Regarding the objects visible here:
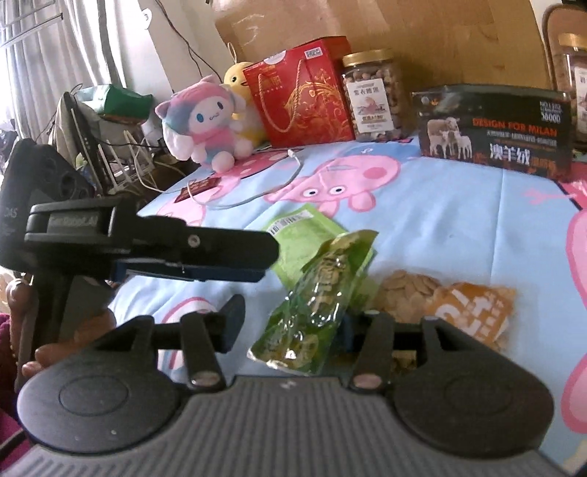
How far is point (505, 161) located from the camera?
21.4cm

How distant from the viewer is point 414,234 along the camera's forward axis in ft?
0.63

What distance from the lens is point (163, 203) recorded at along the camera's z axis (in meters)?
0.52

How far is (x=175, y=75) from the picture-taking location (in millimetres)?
677

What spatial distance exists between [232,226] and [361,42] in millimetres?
453

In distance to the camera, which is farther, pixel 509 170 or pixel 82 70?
pixel 82 70

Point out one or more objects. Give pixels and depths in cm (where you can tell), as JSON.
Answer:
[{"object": "black box", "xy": [495, 128], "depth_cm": 20.6}, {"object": "crinkled clear-green snack packet", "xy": [323, 294]}, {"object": "red gift box", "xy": [301, 95], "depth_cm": 45.9}, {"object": "nut jar", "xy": [374, 95], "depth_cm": 37.2}, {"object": "flat green packet", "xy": [305, 235], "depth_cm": 23.1}]

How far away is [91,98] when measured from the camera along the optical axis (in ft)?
2.17

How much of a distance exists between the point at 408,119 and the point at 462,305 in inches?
14.95

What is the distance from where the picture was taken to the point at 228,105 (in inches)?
20.45

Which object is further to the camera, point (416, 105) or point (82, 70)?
point (82, 70)

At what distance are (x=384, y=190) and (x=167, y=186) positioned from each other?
2.188 feet

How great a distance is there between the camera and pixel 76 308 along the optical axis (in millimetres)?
110

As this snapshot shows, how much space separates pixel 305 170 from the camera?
38.2 cm

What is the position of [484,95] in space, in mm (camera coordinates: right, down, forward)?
(203, -143, 198)

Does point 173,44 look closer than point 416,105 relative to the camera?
No

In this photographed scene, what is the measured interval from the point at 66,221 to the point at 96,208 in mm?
16

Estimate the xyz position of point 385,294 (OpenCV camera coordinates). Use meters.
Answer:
(0.058, 0.034, 0.150)
